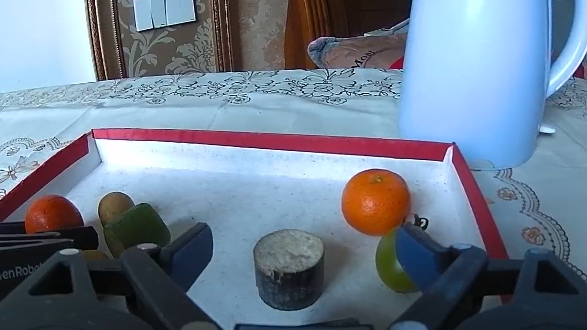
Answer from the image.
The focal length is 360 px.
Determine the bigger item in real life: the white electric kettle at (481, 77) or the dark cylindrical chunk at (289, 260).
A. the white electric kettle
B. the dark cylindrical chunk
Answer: A
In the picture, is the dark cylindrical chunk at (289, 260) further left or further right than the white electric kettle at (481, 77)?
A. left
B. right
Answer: A
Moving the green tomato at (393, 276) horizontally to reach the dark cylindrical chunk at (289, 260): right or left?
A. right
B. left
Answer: B
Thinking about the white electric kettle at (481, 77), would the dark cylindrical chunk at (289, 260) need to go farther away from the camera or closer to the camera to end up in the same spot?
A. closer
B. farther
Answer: B
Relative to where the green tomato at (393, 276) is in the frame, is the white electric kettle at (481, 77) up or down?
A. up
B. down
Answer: A
